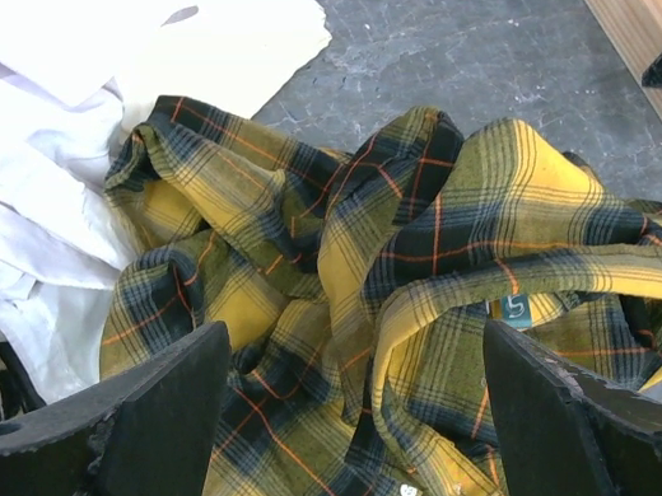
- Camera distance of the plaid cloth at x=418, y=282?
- About 23.4 centimeters from the camera.
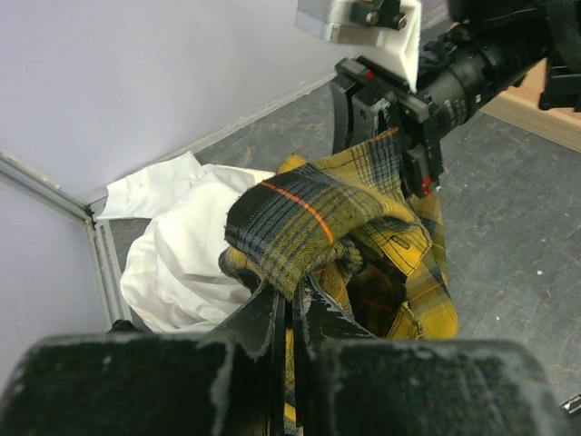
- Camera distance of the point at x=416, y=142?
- About 23.9 centimeters from the camera.
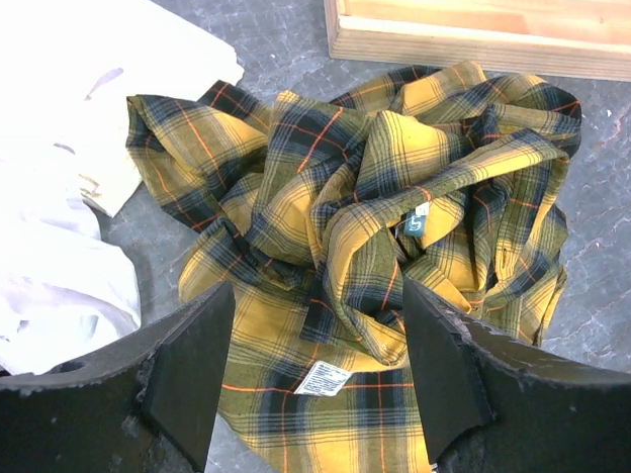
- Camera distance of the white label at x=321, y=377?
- About 33.3 centimeters from the camera.
